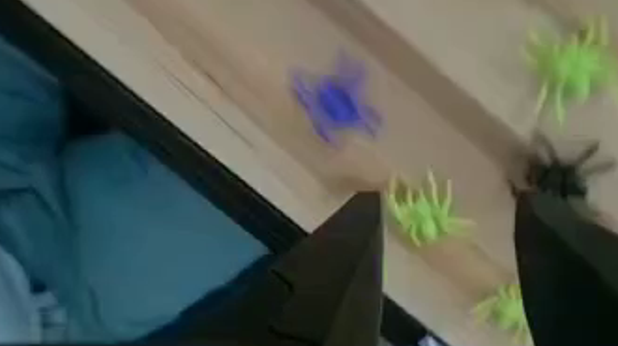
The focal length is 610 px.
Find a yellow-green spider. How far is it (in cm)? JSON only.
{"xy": [502, 309], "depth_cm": 23.5}
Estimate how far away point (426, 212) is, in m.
0.223
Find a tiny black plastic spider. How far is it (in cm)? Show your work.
Location: (557, 176)
Opposite edges: (524, 165), (607, 171)
Size in pixels = sqrt((607 - 524)**2 + (171 - 165)**2) = 83 px
Actual size ~ 2.6 cm
Depth = focal length * actual size / size in pixels = 610 * 2.6 / 83 = 19.1 cm
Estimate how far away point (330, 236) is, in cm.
8.4
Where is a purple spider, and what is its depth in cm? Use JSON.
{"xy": [326, 94], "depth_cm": 21.0}
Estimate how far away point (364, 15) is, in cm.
19.1
